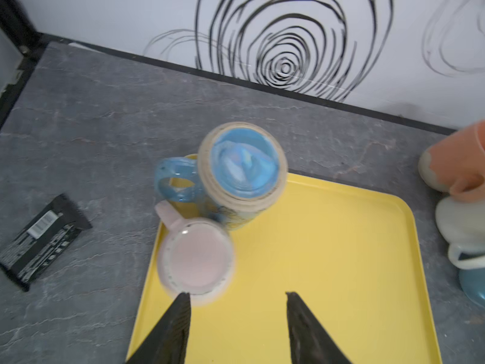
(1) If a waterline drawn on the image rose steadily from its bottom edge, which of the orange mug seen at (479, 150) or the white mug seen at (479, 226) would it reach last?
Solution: the orange mug
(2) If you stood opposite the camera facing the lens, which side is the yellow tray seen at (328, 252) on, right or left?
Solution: left
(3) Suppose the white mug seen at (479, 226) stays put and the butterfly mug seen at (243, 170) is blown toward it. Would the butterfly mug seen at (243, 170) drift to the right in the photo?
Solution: yes
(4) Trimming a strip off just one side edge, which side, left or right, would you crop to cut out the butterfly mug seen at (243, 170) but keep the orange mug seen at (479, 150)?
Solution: left
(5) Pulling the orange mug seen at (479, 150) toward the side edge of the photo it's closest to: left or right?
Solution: right
